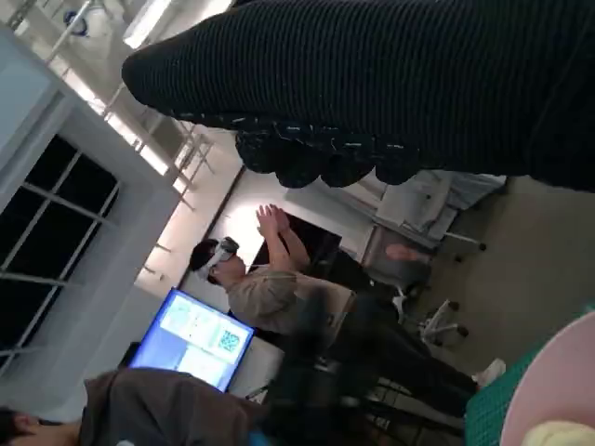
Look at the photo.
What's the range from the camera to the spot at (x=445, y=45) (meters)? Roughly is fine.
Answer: 0.07m.
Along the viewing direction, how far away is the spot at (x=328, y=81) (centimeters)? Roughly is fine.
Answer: 8cm.
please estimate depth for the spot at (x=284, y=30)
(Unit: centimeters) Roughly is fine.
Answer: 8cm.
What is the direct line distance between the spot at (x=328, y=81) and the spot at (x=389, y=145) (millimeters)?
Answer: 19mm.
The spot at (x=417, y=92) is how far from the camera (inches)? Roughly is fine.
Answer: 3in.
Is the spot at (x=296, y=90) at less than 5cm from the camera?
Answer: Nope.
